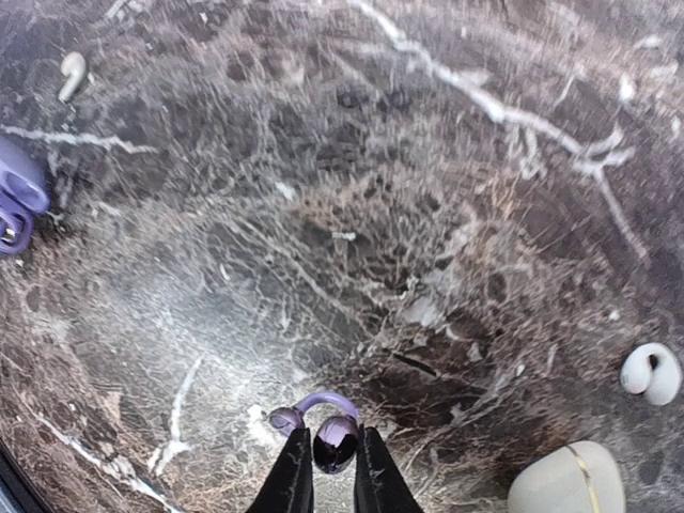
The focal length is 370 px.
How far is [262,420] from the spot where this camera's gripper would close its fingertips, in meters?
0.051

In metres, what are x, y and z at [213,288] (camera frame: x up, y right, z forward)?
(-0.012, -0.048, 0.142)

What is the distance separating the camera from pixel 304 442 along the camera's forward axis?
0.261 feet

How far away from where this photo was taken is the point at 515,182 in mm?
123

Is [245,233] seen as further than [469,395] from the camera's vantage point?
Yes

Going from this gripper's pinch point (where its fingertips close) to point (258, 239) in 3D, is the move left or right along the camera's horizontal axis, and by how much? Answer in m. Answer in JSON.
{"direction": "left", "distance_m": 0.029}

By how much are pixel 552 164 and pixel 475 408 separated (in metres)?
0.097

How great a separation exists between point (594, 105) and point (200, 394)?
207 mm

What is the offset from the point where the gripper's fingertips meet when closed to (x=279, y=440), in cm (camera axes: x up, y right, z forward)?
(-2.1, -2.1, 3.9)

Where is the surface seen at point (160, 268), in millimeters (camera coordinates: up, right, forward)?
(-5, -75, 148)

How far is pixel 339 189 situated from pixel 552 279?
0.087 metres

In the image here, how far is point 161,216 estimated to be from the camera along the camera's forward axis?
150 mm

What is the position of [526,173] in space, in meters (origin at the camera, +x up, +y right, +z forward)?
(0.032, 0.073, 0.123)

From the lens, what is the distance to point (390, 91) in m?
0.135

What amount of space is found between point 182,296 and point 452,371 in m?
0.111

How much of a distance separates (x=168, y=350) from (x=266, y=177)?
0.277ft

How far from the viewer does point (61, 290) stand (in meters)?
0.161

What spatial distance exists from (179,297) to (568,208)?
0.160 metres

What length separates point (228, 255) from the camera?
14.2 cm

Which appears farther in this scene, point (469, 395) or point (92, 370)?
point (92, 370)

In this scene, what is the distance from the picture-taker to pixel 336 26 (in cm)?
14.2

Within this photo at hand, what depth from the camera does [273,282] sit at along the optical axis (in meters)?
0.138

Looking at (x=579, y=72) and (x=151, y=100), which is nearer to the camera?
(x=579, y=72)

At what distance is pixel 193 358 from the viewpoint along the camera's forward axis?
0.465 ft

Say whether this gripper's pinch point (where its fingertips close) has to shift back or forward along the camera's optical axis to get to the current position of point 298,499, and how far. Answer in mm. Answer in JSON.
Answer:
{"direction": "back", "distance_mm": 32}
